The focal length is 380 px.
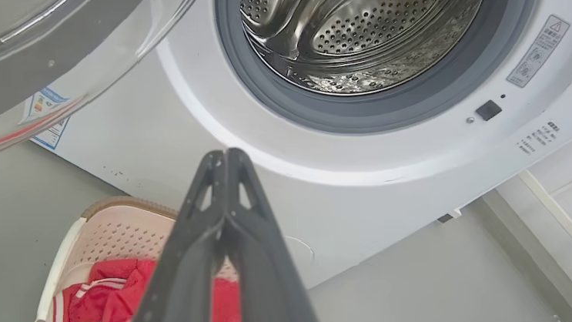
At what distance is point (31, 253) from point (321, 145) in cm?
44.0

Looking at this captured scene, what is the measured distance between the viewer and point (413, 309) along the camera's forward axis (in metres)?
1.019

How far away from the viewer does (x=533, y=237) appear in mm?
1815

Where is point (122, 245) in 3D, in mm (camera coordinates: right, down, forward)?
(-238, 124, 530)

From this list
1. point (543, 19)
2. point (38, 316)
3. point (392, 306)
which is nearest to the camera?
point (38, 316)

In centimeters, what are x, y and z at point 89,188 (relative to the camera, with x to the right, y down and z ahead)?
(-33.6, 4.8, 61.0)

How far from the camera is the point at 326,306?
0.820 m

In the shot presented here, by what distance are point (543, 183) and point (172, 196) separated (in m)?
1.772

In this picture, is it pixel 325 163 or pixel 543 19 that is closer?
pixel 543 19

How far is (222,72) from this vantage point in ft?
1.587

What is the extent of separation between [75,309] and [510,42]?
2.026 ft

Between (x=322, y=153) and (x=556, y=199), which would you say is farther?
(x=556, y=199)

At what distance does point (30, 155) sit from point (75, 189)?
9.5 centimetres

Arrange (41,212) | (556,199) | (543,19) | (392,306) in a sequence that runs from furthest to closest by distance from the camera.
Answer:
(556,199) > (392,306) > (41,212) > (543,19)

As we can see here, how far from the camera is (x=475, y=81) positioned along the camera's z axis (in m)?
0.478

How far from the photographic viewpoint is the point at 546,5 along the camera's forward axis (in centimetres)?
42.0

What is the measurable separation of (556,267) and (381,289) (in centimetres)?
126.6

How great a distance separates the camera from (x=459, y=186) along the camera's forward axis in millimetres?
565

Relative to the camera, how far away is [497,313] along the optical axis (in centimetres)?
129.3

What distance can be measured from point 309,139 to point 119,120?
276mm

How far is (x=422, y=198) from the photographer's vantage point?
22.95 inches

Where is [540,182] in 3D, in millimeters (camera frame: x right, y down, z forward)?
(1119, 94, 1806)

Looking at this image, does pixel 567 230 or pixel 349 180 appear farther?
pixel 567 230
